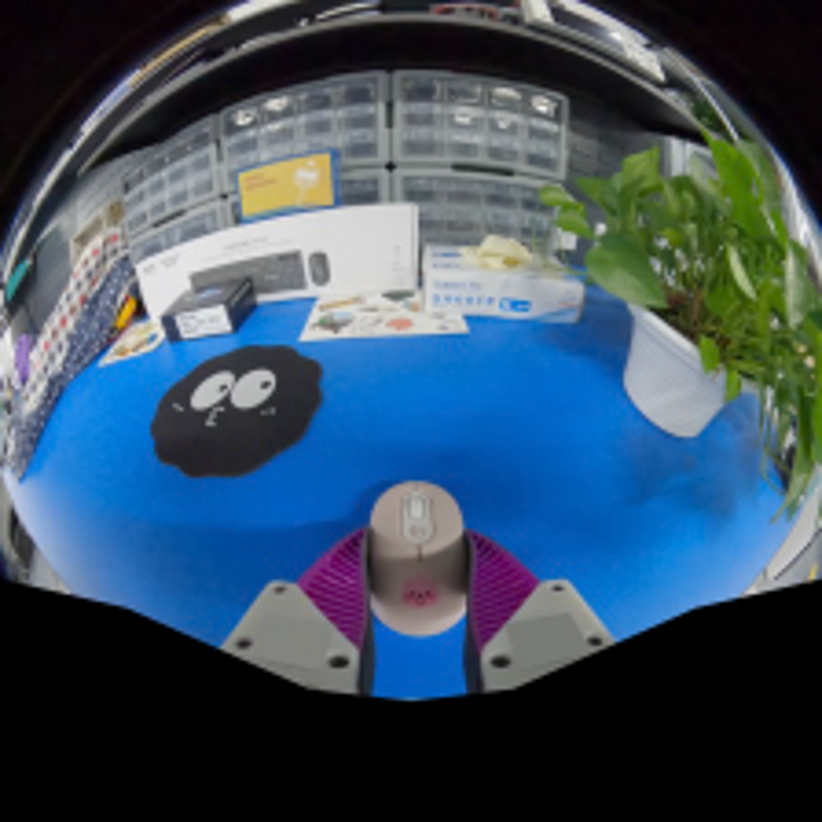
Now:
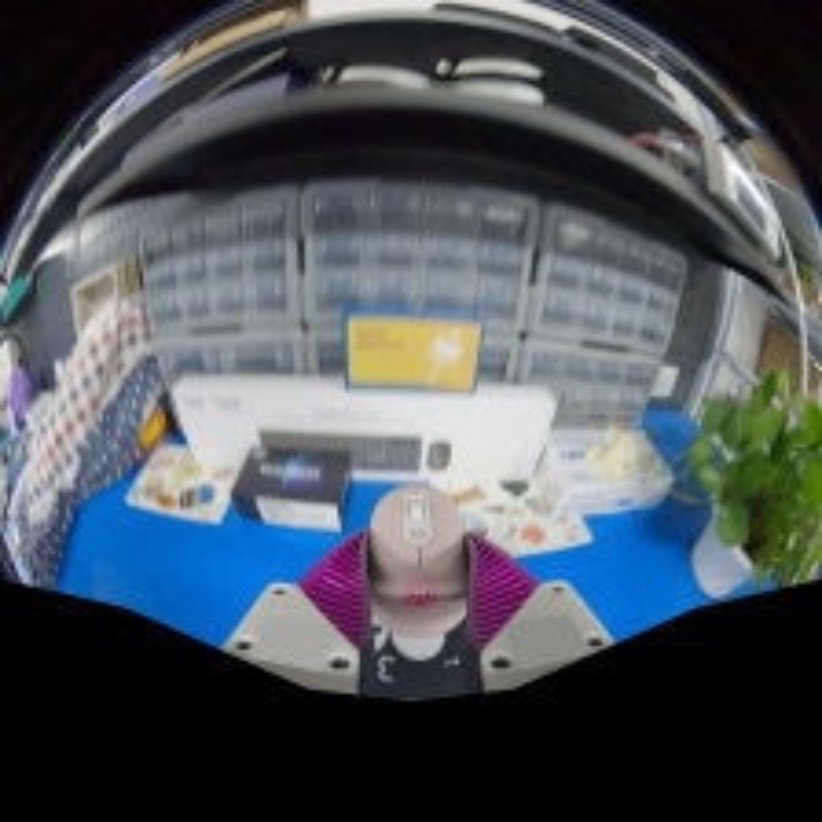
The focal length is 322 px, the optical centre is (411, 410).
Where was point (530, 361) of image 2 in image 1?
[400, 185]
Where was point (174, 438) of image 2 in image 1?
[140, 317]
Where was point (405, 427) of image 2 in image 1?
[287, 245]
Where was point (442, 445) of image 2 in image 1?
[318, 255]
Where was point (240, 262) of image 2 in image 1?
[183, 169]
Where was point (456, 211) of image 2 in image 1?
[320, 94]
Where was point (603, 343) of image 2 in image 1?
[479, 166]
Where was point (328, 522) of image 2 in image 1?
[222, 324]
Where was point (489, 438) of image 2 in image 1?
[360, 245]
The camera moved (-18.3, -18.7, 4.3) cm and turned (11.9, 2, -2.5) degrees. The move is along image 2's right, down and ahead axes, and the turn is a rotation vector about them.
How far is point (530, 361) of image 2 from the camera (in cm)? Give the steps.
In image 1: (400, 185)
Lens distortion: too large to triangulate
Depth by eye ~ 42.5 cm
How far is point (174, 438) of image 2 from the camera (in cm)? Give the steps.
In image 1: (140, 317)
Lens distortion: too large to triangulate
Depth by eye ~ 48.8 cm
